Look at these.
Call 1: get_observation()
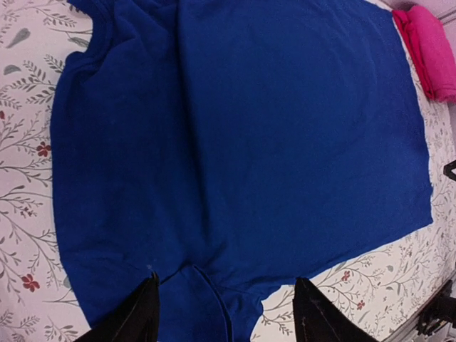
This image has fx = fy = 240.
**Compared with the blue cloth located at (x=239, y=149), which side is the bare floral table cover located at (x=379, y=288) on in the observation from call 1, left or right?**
right

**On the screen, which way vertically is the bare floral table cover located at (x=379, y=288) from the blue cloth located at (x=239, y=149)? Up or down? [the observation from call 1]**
down

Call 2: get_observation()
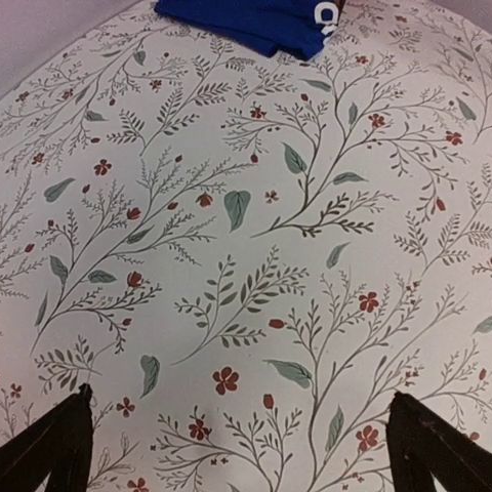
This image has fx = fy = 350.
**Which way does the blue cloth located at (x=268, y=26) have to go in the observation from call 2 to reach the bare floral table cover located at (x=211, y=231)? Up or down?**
down

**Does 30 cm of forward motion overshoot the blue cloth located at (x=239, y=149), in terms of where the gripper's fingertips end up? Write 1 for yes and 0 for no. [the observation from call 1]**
1

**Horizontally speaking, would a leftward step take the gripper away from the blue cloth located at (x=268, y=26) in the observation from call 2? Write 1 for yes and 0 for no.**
1

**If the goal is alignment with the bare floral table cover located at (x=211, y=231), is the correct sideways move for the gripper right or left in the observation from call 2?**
left

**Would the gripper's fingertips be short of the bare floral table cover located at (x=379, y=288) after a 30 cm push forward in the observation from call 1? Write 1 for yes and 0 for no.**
0

